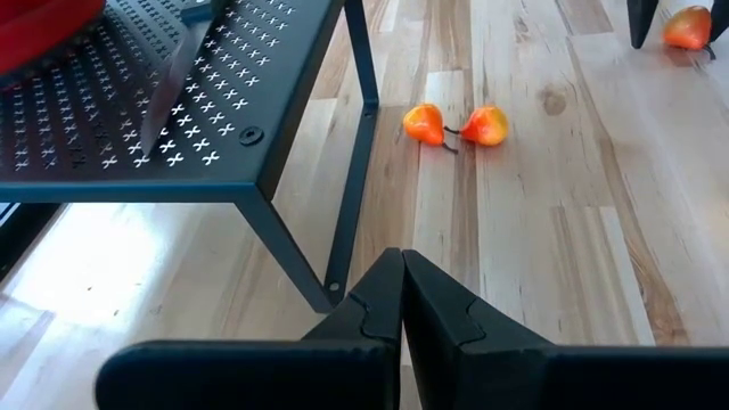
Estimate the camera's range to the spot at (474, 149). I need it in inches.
11.6 in.
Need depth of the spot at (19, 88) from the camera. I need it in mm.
200 mm.
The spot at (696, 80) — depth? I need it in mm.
291 mm.
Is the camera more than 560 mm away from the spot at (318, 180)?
Nope.
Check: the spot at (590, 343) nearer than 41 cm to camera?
Yep.
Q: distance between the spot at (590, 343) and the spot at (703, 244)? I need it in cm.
9.5 cm.
